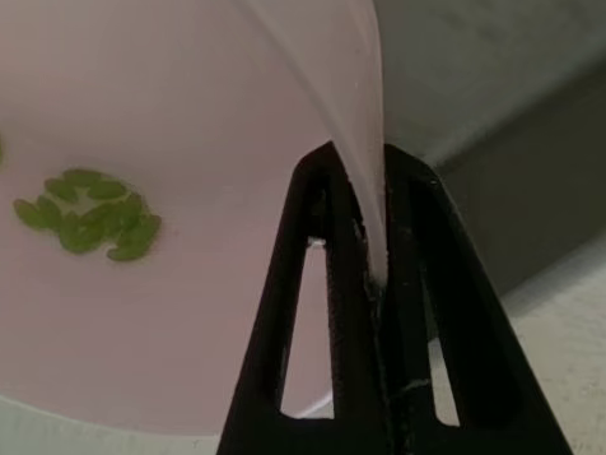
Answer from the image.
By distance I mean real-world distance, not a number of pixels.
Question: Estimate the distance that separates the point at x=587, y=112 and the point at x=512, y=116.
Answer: Around 3.2 cm.

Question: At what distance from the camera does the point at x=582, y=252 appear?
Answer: Around 36.3 cm.

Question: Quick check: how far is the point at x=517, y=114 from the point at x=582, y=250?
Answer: Around 6.6 cm.

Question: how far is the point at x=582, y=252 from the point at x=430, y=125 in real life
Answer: Around 8.7 cm.

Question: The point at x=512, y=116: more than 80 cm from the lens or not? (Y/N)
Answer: N.

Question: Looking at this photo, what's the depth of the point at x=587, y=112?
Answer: Around 35.5 cm.

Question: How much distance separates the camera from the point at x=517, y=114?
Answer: Around 35.9 cm.

